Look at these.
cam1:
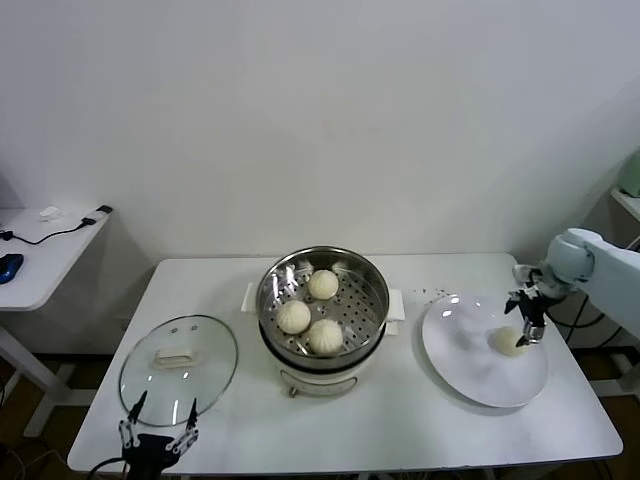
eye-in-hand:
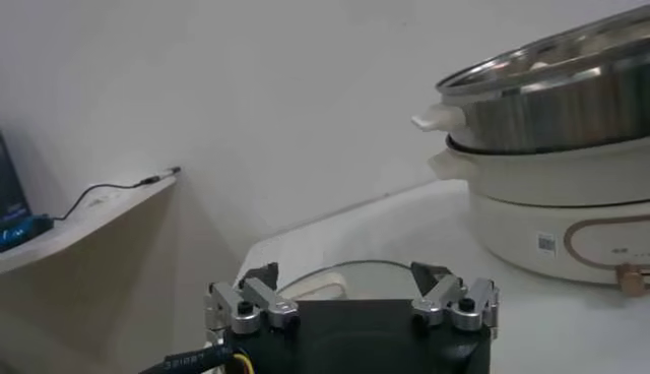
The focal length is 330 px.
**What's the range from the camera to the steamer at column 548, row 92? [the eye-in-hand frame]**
27.0 cm

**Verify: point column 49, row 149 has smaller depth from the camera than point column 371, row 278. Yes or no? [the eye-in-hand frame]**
No

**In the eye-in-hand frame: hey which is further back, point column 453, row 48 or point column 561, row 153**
Point column 453, row 48

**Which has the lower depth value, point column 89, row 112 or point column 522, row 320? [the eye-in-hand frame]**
Point column 522, row 320

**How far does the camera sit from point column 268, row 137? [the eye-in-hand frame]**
70.5 cm

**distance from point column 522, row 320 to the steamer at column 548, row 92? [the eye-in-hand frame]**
21.0 cm

